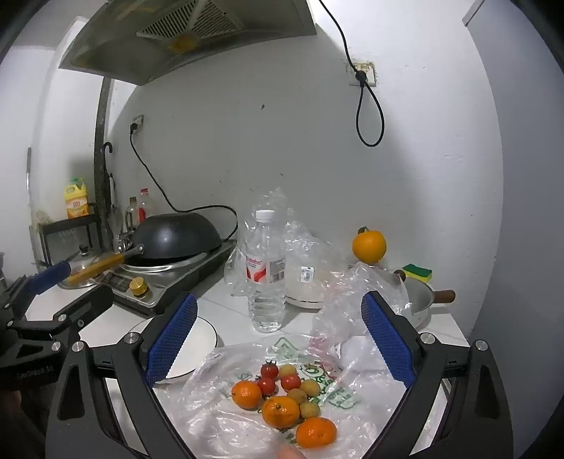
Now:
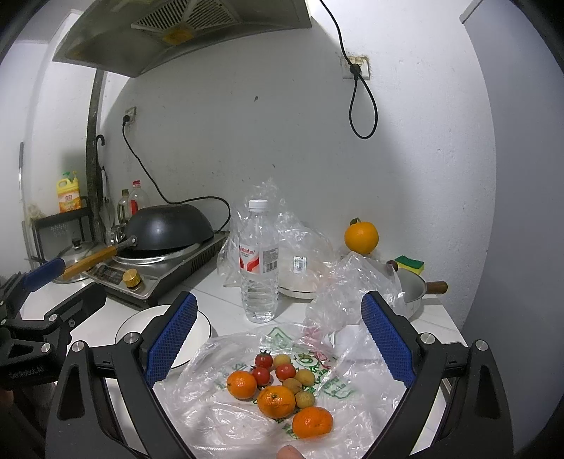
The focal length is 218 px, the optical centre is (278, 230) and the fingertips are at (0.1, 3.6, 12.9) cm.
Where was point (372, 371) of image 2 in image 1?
[378, 381]
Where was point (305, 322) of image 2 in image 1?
[311, 333]
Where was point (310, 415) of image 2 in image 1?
[314, 426]
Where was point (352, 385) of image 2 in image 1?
[357, 395]
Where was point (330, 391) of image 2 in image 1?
[335, 401]
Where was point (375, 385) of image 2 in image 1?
[381, 396]
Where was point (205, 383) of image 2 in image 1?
[210, 392]
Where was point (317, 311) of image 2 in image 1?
[324, 321]
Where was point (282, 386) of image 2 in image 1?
[287, 396]
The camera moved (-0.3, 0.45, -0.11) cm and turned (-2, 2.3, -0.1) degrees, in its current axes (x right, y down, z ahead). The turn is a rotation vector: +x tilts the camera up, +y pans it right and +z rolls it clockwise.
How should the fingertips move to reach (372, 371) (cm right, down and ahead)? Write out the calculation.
In image 1: (378, 381)
Lens distortion: too large to triangulate
Depth ≈ 23.3 cm
Right of the camera ≈ 12.9 cm
Down from the camera ≈ 19.3 cm
From the fingertips = (right, down, depth) − fingertips = (12.9, 19.3, 23.3) − (0.1, 3.6, 12.9) = (12.8, 15.7, 10.4) cm
Between the fingers? no
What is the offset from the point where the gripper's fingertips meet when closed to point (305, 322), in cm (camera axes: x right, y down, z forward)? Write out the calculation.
In image 1: (311, 333)
Lens distortion: small
Corrected for the turn = (311, 333) rotated by (2, -2.3, 0.1) degrees = (301, 323)
Shift in x = 301 − 305 = -4 px, too small to triangulate
Depth ≈ 32.4 cm
Right of the camera ≈ 4.2 cm
Down from the camera ≈ 14.7 cm
From the fingertips = (right, down, depth) − fingertips = (4.2, 14.7, 32.4) − (0.1, 3.6, 12.9) = (4.1, 11.1, 19.5) cm
Between the fingers? no
